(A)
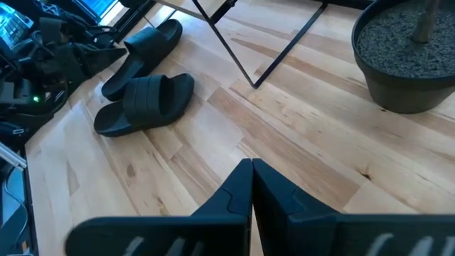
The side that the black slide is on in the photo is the left.
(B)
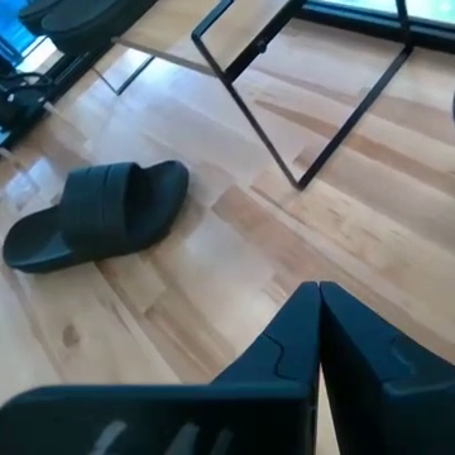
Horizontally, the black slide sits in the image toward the left.
